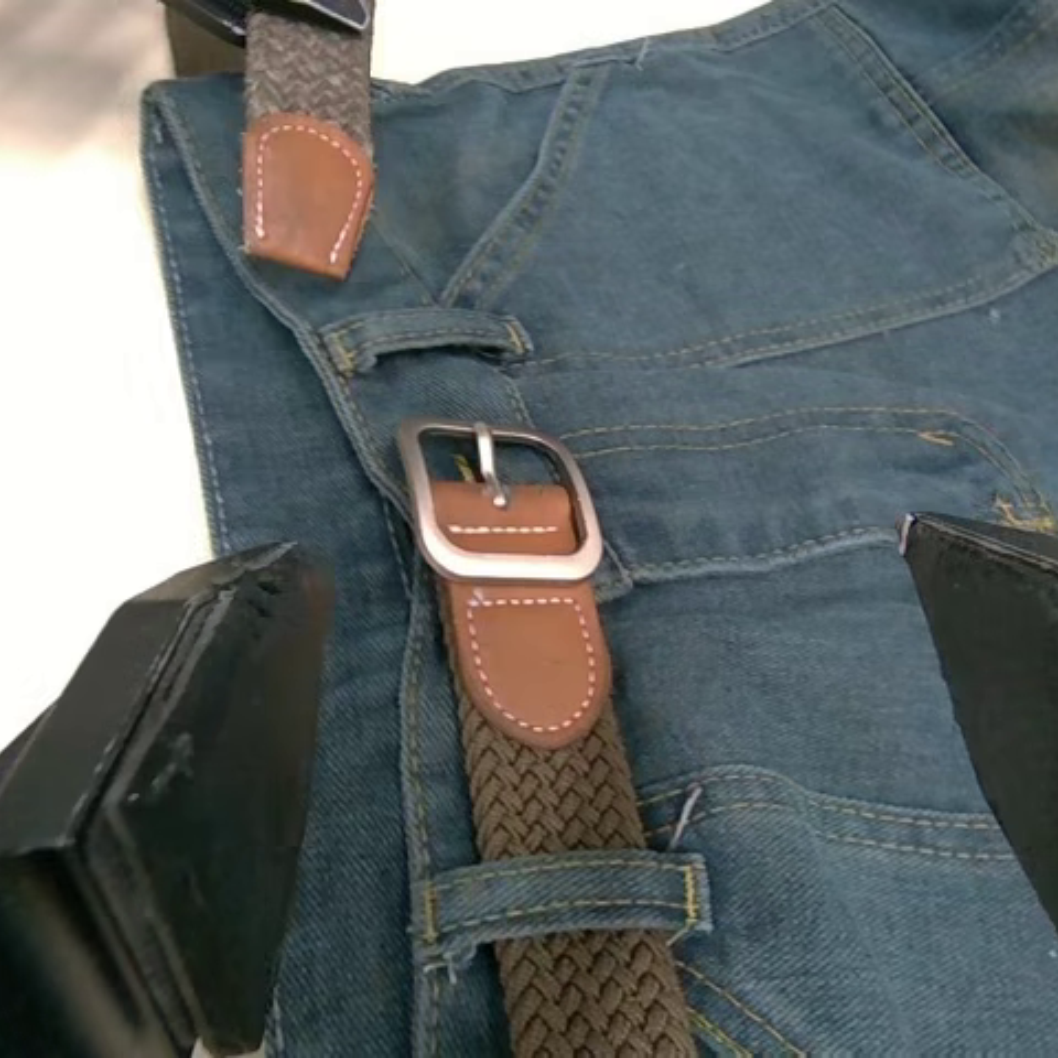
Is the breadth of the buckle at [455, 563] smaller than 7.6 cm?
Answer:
yes
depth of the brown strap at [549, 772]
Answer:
approx. 13.3 cm
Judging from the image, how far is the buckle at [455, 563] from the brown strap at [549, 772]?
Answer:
approx. 3.8 cm
